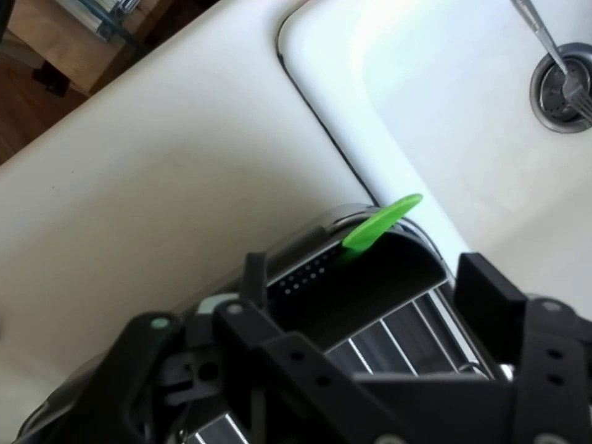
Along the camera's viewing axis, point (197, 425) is 26.4 centimeters out.
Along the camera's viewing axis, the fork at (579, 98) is 61.0 centimeters out.
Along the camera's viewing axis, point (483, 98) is 59.4 centimeters out.
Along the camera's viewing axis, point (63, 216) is 40.0 centimeters out.
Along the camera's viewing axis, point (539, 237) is 63.1 centimeters out.
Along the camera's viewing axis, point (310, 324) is 29.3 centimeters out.
